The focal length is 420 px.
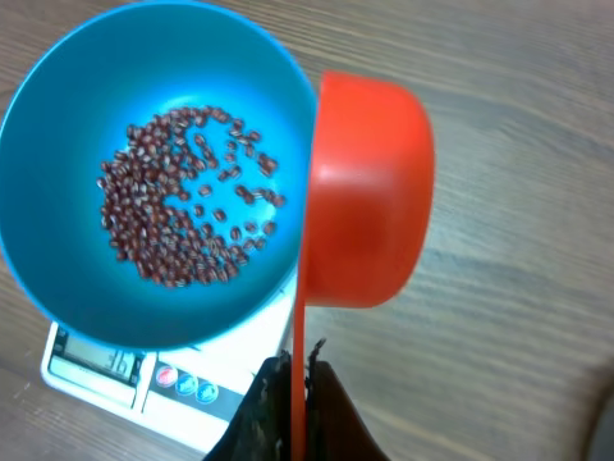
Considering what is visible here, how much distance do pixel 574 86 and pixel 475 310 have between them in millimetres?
161

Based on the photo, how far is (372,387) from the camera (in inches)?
10.63

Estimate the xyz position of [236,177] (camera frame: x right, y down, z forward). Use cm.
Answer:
(-4.2, -3.2, 24.9)

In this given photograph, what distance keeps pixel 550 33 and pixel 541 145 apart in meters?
0.077

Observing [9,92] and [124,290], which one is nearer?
[124,290]

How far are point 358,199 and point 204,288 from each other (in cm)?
17.1

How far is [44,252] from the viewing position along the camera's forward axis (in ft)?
0.705

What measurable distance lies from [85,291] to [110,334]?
0.124ft

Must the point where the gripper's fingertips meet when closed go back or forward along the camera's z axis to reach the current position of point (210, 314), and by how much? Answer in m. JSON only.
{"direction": "forward", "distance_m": 0.126}

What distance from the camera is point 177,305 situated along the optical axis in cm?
23.8

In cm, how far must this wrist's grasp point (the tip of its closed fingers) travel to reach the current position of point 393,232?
4.0

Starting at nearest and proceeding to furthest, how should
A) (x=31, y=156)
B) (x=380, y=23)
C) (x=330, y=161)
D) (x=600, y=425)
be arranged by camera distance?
1. (x=330, y=161)
2. (x=31, y=156)
3. (x=600, y=425)
4. (x=380, y=23)

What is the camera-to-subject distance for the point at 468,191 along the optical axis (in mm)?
273

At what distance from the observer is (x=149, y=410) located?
271 millimetres

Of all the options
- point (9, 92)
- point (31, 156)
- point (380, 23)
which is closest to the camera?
point (31, 156)

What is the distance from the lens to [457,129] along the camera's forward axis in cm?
27.7

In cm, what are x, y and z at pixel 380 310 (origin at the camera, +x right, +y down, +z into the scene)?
(4.8, 5.3, 27.3)

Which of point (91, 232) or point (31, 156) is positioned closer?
point (31, 156)

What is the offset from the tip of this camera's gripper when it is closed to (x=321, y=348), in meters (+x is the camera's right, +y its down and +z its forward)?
(0.010, 0.044, 0.181)

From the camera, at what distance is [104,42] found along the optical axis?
0.210 m

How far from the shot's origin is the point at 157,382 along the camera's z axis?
0.269 metres

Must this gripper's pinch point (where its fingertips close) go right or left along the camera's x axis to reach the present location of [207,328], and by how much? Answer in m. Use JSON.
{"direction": "left", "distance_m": 0.047}

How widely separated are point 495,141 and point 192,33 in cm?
19.8

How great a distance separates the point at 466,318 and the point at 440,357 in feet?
0.100

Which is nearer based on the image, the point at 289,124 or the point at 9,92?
the point at 289,124

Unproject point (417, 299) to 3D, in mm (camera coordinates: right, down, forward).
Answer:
(72, 45, 271)

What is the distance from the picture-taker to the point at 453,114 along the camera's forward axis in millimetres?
278
